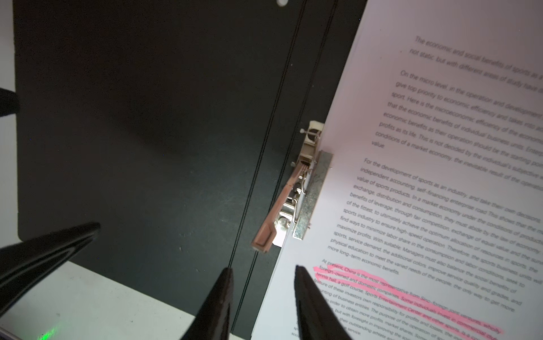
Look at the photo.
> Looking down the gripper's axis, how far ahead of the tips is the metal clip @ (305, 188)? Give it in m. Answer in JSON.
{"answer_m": 0.067}
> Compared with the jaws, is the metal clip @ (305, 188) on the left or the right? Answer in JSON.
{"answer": "right"}
